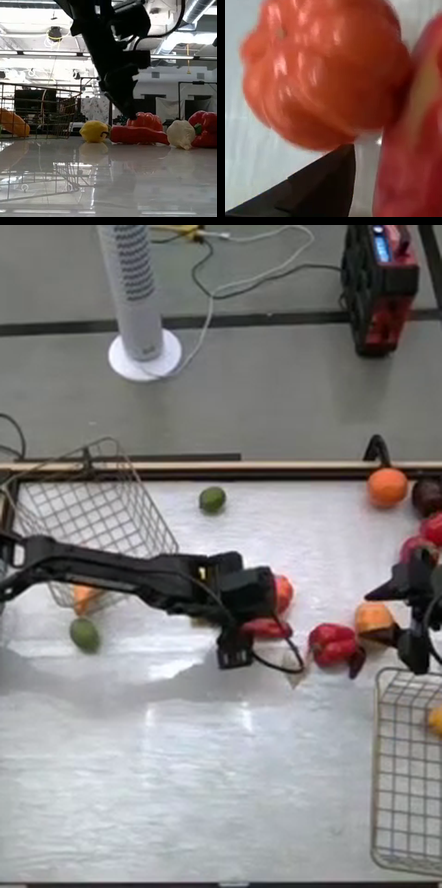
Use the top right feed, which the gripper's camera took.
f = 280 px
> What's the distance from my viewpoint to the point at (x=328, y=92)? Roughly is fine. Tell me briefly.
The camera depth at the point at (x=328, y=92) is 10 centimetres.
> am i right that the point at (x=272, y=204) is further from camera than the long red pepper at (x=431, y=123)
no
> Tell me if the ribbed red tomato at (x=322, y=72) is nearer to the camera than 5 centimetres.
no
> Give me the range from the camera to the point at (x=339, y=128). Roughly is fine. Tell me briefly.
The point at (x=339, y=128) sits 11 centimetres from the camera.
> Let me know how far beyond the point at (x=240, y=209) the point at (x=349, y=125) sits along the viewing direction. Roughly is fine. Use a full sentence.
The distance from the camera to the point at (x=349, y=125) minus the distance to the point at (x=240, y=209) comes out to 4 centimetres.
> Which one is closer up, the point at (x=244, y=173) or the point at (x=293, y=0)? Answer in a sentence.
Looking at the point at (x=244, y=173) and the point at (x=293, y=0), the camera sits closer to the point at (x=293, y=0).
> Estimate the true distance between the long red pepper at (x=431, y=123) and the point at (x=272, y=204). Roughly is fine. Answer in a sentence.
distance from the long red pepper at (x=431, y=123) to the point at (x=272, y=204) is roughly 8 centimetres
